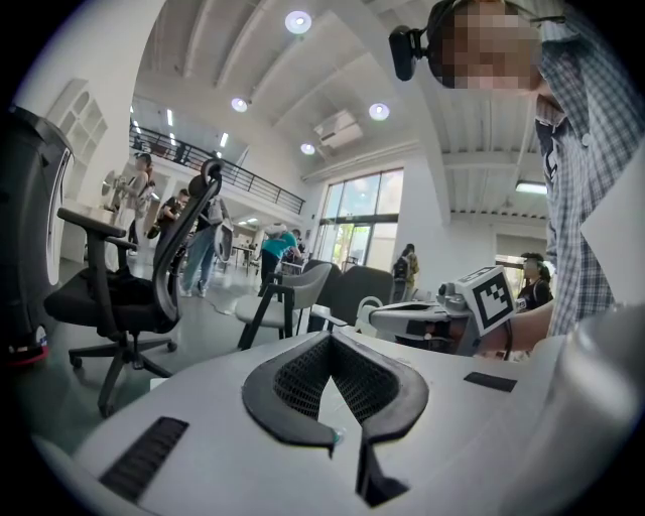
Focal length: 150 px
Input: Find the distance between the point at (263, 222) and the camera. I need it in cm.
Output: That's 601.4 cm.
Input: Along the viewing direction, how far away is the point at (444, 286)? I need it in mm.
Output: 198 mm, roughly.
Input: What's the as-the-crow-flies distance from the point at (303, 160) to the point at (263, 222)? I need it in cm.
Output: Roughly 315.4 cm.
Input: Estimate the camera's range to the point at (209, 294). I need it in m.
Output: It's 1.788 m away.
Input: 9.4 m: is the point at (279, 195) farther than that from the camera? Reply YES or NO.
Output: NO
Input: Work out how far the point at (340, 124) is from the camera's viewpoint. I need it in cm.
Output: 369.5 cm or so.
